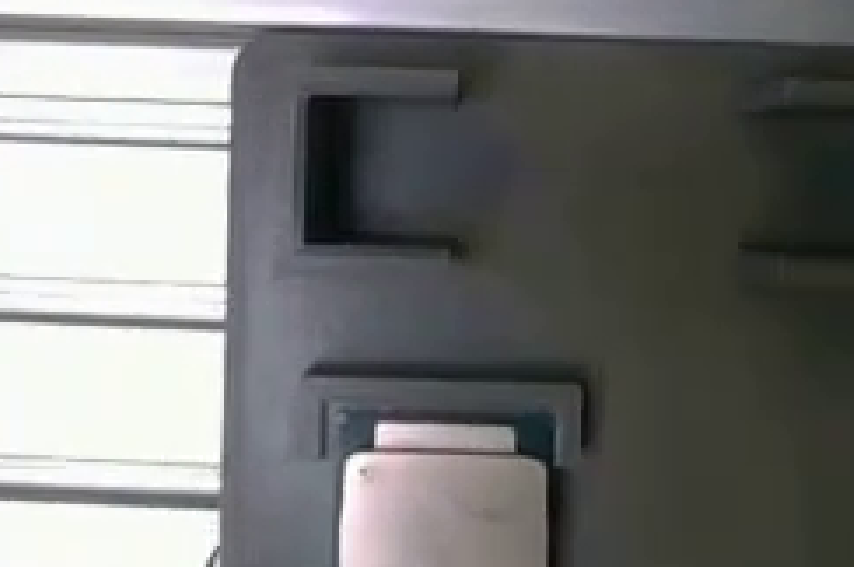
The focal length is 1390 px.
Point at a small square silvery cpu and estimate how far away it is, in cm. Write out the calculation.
Pixel: (446, 530)
Endpoints: (342, 550), (548, 559)
Apparent size = √((548 - 342)² + (559 - 550)²) = 206 px
True size ≈ 4.2 cm
Distance from the camera = focal length · true size / apparent size = 1390 · 4.2 / 206 = 28.3 cm
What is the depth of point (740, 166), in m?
0.294
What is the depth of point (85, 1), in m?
0.301
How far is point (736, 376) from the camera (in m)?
0.295
